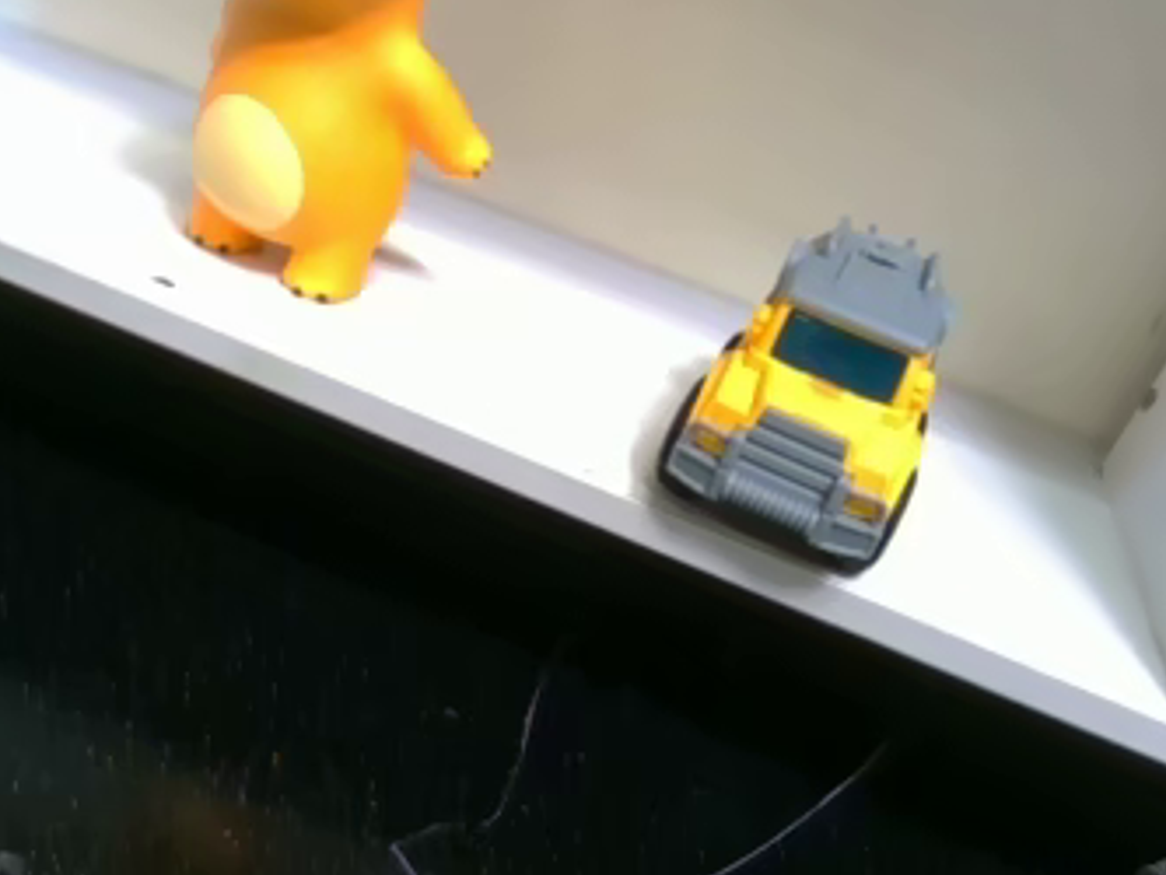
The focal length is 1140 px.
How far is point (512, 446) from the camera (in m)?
0.312
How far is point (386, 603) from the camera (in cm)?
39.8
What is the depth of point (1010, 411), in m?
0.455
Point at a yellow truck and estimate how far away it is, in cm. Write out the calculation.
Pixel: (796, 432)
Edges: (737, 338), (926, 430)
Apparent size = sqrt((926 - 737)^2 + (430 - 338)^2) = 210 px
True size ≈ 5.3 cm
Distance from the camera = focal length * true size / apparent size = 1140 * 5.3 / 210 = 28.8 cm
